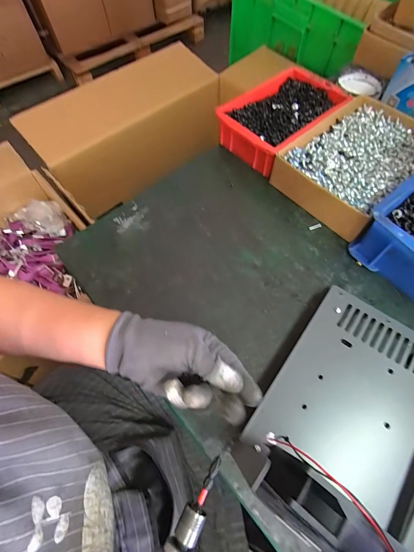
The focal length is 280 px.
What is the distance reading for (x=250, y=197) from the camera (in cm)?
44.4

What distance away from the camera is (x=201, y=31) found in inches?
78.92

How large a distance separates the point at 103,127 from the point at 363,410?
0.877 m

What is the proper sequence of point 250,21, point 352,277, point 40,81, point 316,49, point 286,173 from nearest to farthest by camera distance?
point 352,277 → point 286,173 → point 316,49 → point 250,21 → point 40,81

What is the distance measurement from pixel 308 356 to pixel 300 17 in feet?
2.828

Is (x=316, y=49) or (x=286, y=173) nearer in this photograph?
(x=286, y=173)

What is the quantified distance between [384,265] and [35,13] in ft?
7.260

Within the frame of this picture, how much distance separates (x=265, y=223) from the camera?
423 mm

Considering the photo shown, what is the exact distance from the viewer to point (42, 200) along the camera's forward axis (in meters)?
0.712

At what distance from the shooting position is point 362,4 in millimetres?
706

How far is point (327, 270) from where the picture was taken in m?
0.383

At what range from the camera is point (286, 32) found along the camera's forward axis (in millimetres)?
780

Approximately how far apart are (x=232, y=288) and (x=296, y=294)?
0.084 metres

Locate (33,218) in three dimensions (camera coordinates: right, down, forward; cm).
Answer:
(-42.9, -14.4, 70.2)

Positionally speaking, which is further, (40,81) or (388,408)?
(40,81)

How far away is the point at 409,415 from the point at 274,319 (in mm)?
164

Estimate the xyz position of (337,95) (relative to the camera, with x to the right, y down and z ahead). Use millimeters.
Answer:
(218, -301, 471)

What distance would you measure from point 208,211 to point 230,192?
49mm

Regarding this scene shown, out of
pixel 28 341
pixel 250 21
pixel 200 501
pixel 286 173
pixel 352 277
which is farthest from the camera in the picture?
pixel 250 21

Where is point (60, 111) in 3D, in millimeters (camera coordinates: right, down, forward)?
(-378, -425, 731)

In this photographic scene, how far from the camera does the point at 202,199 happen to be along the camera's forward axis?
44.1 centimetres

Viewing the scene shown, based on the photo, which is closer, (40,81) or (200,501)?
(200,501)

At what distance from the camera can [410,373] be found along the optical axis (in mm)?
310
